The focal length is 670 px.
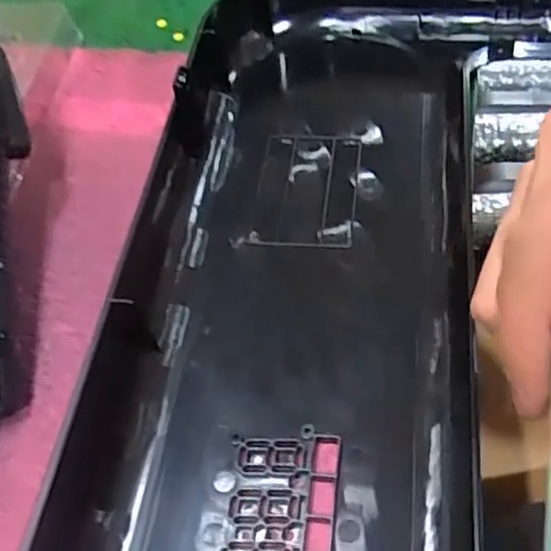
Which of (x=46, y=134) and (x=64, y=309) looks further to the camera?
(x=46, y=134)

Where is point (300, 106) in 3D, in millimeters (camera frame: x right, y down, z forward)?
(16, -97, 390)

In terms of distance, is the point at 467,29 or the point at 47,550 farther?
the point at 467,29

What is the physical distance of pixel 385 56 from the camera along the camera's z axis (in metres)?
0.402

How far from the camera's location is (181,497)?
0.820ft

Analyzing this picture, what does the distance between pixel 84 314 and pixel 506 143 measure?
23.98 inches

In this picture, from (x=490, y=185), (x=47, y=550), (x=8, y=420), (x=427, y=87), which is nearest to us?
(x=47, y=550)

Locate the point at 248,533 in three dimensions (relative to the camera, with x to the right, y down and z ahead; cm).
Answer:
(-0.9, 9.3, 23.9)

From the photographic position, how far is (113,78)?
0.417 meters

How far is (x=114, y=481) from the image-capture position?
25.4 centimetres

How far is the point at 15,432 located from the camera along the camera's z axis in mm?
283

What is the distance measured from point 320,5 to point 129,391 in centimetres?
25.9

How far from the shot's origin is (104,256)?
331mm

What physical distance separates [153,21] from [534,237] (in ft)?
1.231

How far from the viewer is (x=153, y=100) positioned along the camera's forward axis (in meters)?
0.400

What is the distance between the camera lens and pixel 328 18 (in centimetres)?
40.6

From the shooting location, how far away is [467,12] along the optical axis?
0.393 m

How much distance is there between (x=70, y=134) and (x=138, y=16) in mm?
130

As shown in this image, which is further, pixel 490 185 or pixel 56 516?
pixel 490 185

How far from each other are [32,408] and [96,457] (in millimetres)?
48

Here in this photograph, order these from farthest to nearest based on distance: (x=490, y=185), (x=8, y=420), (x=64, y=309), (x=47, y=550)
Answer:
(x=490, y=185), (x=64, y=309), (x=8, y=420), (x=47, y=550)

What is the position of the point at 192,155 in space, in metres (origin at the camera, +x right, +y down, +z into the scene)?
(-0.042, -0.062, 0.356)

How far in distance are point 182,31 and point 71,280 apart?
0.698 ft
